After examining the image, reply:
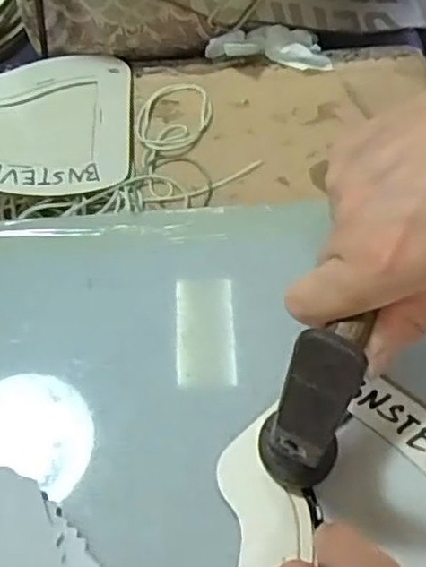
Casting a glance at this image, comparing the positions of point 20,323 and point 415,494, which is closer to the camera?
point 415,494

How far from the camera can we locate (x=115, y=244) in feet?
1.067

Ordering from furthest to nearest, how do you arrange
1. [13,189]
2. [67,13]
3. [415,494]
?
[67,13] > [13,189] > [415,494]

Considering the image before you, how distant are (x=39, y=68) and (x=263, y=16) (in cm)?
15.1

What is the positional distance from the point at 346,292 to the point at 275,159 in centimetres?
16.9

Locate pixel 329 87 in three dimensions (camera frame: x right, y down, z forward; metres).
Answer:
(0.075, -0.126, 0.413)

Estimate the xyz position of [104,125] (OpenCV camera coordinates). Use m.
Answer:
(-0.067, -0.097, 0.392)

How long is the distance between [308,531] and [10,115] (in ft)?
0.907

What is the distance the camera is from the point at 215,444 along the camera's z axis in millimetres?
271

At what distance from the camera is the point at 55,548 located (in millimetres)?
241

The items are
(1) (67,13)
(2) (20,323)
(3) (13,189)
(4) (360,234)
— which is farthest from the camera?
(1) (67,13)

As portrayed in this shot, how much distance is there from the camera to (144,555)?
9.75 inches

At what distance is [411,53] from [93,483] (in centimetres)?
33.6

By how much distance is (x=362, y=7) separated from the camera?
0.450 meters

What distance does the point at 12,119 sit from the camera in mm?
373

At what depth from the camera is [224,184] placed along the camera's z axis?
373 millimetres

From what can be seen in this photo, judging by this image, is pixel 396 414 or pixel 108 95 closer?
pixel 396 414

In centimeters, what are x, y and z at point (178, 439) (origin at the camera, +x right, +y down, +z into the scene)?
(-1.4, 6.4, 27.3)

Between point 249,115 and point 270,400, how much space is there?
7.89 inches

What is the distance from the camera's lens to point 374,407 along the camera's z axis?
273 millimetres

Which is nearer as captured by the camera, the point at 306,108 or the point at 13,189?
the point at 13,189

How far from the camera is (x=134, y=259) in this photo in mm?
320
